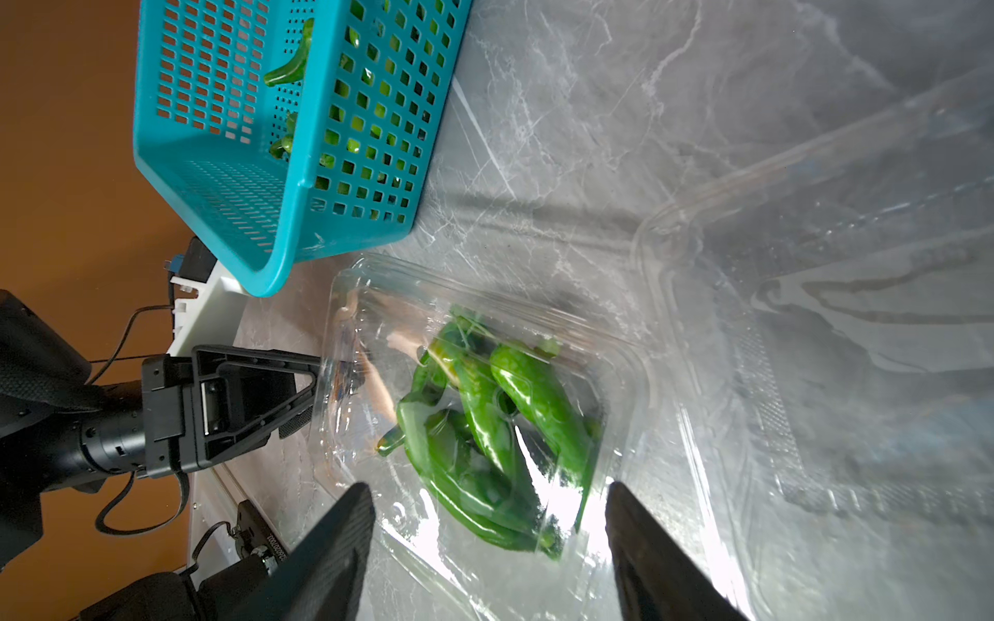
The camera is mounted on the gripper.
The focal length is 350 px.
How far should the jaws open to grab the pepper @ (526, 378) (cm)?
=> 2.1
Which object lies further away from the lens, the container @ (481, 589) or the pepper @ (526, 378)?
=> container
I'd like the distance from the camera to the teal basket. I need it in cm.
=> 20.4
